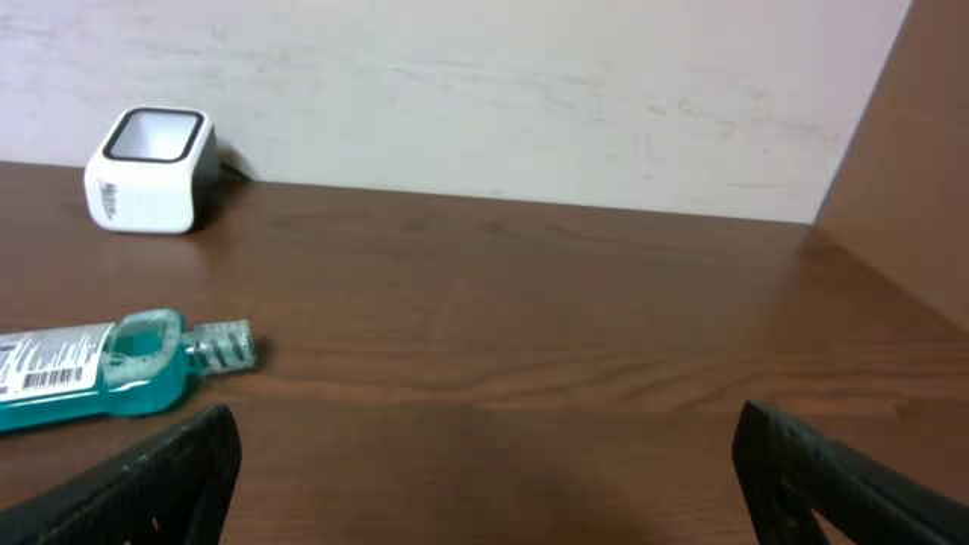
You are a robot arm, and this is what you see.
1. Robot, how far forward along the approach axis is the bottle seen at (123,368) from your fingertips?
5.7 in
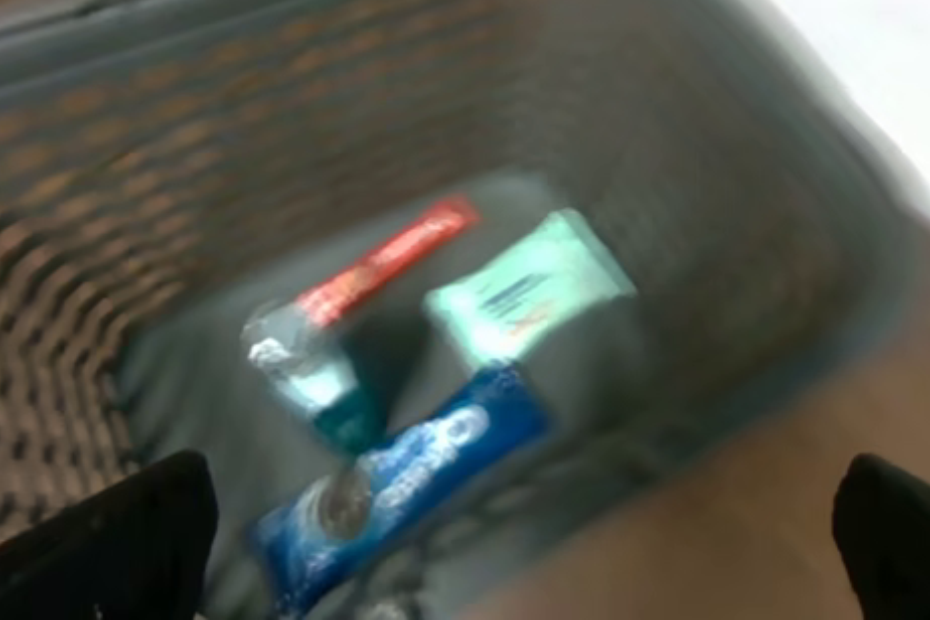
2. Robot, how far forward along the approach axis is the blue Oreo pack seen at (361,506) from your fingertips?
9.1 in
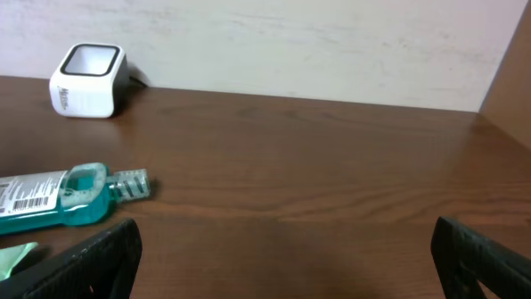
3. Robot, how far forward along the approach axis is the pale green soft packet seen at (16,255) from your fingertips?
3.7 in
